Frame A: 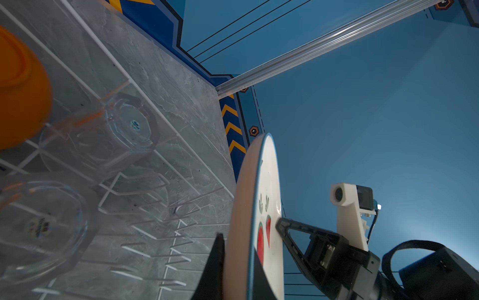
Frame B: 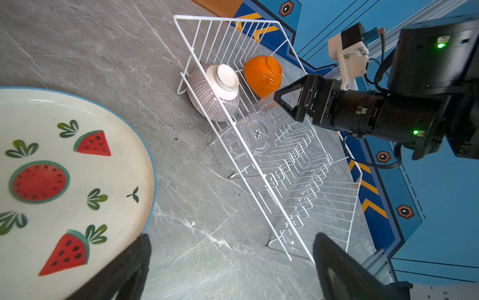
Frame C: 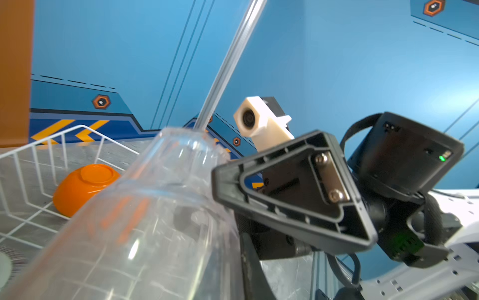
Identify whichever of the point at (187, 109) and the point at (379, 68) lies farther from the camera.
The point at (187, 109)
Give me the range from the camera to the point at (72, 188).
295 mm
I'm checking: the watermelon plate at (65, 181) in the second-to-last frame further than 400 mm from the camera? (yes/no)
No
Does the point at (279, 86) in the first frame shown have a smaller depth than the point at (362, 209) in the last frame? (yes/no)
No
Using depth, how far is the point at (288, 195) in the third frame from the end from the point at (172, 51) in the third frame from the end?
633 mm
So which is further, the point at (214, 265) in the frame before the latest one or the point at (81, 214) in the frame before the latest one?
The point at (214, 265) in the frame before the latest one
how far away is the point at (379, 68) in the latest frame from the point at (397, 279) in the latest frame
551 mm
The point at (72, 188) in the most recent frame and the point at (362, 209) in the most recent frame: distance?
410 mm
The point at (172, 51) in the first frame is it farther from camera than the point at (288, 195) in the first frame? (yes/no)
No
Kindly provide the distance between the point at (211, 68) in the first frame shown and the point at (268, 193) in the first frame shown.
584 mm
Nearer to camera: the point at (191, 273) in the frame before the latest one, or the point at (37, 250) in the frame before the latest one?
The point at (37, 250) in the frame before the latest one
